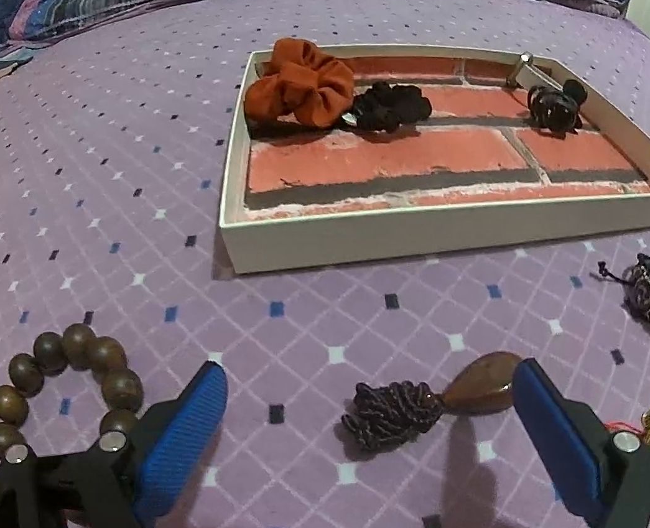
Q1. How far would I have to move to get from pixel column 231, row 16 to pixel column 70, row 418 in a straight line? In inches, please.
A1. Close to 26.9 in.

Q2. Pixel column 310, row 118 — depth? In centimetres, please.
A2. Around 25.2 cm.

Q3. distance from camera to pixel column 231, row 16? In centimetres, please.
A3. It's about 58.2 cm away.

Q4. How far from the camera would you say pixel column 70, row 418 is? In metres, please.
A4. Roughly 0.140 m from the viewpoint.

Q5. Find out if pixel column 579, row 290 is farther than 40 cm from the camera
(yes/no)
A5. No.

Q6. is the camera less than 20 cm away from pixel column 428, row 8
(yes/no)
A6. No.

